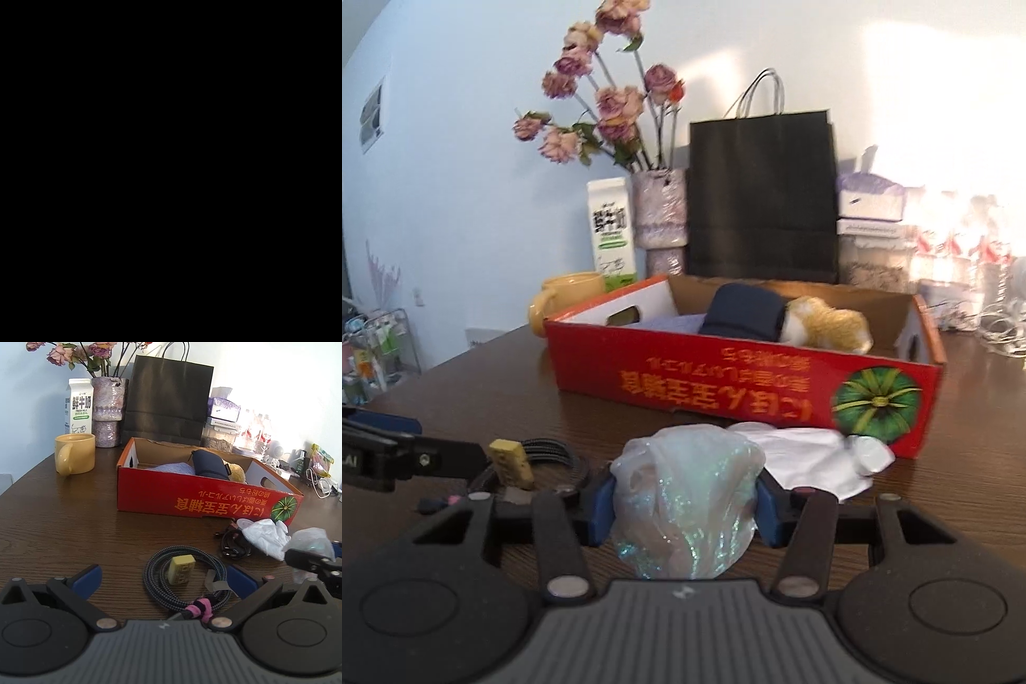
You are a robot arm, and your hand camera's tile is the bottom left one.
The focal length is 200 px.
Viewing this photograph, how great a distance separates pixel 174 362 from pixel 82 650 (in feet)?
2.25

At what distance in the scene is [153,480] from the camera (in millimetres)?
266

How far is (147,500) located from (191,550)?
103 mm

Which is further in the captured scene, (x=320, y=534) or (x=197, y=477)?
(x=197, y=477)

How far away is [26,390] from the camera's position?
1.691ft

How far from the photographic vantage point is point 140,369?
489 mm

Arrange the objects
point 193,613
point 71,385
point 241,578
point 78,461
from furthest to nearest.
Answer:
point 71,385 > point 78,461 > point 193,613 > point 241,578

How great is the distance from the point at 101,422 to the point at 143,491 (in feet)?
1.41

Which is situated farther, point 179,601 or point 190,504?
point 190,504

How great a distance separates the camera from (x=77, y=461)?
37.3cm

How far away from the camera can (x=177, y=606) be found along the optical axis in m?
0.16

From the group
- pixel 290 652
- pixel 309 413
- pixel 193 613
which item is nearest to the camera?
pixel 290 652

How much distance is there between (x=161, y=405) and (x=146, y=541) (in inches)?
19.24

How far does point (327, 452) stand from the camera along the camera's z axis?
0.79m

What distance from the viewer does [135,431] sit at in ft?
1.93

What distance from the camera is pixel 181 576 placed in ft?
0.61

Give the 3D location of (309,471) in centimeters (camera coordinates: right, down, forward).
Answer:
(67.9, -20.4, 77.2)

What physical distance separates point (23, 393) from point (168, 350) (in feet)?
1.98

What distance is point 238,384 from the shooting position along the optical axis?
62.1cm

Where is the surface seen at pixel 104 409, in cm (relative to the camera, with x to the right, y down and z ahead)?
(-20.3, -32.4, 52.4)

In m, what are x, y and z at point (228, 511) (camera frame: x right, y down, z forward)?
(0.093, -0.002, 0.308)

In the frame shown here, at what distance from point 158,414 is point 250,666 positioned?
2.109 feet

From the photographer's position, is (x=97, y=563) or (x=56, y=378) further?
(x=56, y=378)
